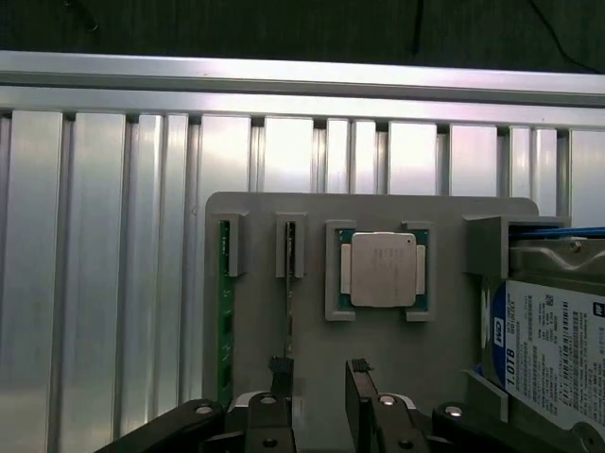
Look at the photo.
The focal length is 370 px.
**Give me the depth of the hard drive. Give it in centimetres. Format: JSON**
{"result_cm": 16.1}

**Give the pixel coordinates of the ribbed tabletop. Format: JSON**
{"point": [95, 265]}

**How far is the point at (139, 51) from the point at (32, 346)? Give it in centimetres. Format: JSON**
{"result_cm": 107.2}

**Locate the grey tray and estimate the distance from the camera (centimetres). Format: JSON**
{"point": [444, 322], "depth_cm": 22.8}

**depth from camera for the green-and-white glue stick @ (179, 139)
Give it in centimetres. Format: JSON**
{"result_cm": null}

